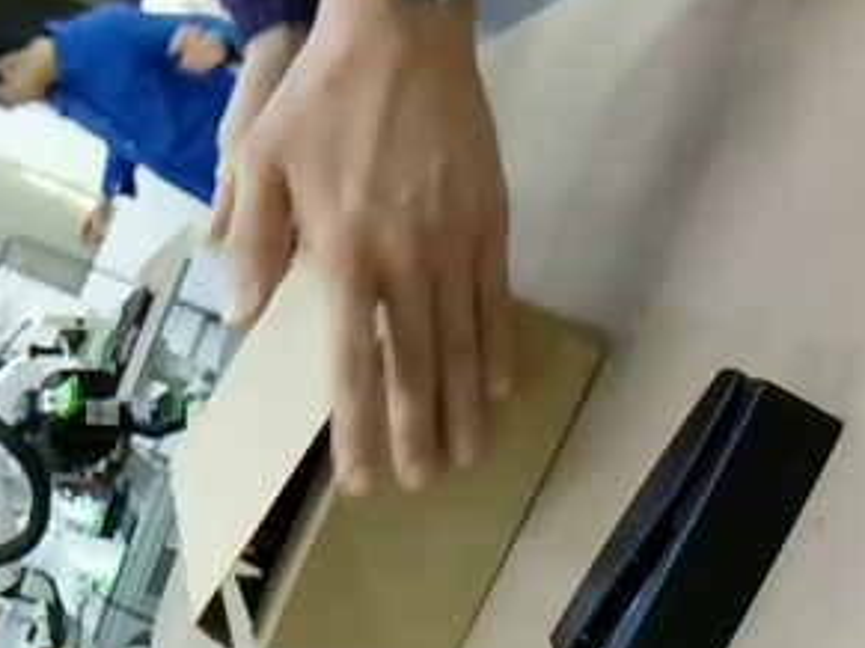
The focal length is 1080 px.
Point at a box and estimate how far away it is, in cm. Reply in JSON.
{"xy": [358, 590], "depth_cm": 45.2}
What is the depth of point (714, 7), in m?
0.477
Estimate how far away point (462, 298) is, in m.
0.401
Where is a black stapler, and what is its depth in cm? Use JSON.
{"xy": [649, 625], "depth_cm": 32.1}
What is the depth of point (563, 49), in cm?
63.6
